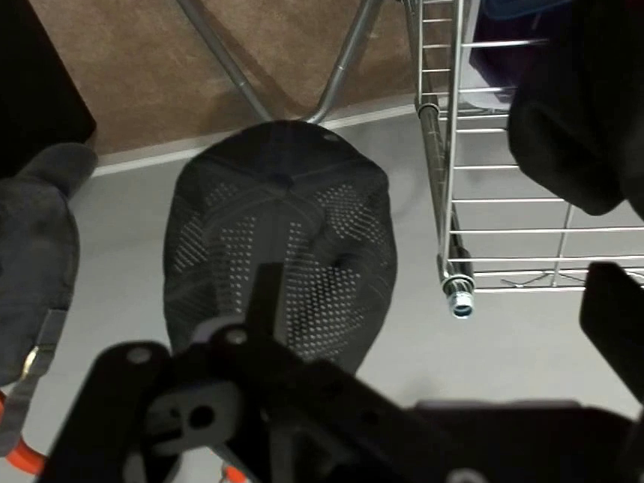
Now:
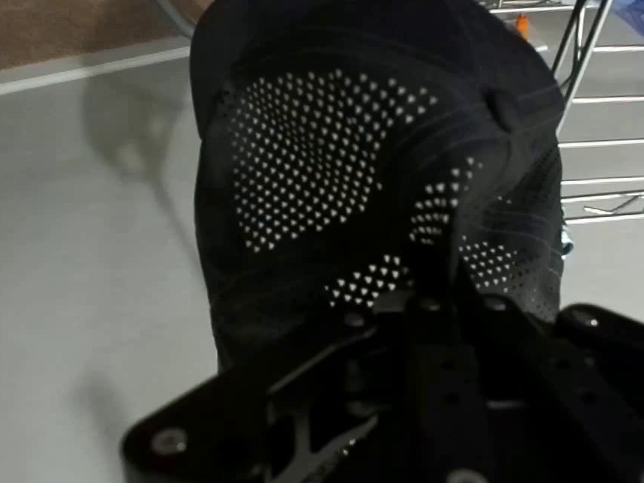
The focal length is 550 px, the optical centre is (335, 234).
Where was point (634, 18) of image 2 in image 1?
hidden
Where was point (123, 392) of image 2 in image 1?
hidden
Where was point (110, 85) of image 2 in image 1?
hidden
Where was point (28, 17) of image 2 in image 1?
[158, 109]
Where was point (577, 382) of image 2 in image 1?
on the gripper
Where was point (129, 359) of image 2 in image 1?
hidden
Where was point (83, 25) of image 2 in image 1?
[199, 115]
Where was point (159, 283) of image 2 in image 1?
hidden
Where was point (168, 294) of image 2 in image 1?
hidden
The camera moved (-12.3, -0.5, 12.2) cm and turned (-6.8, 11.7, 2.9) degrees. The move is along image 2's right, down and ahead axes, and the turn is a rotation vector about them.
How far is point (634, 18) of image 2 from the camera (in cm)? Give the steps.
In image 1: hidden, so can't triangulate
Estimated depth ~ 43.7 cm
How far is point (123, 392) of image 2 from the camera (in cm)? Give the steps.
In image 1: hidden, so can't triangulate
Estimated depth ~ 67.6 cm
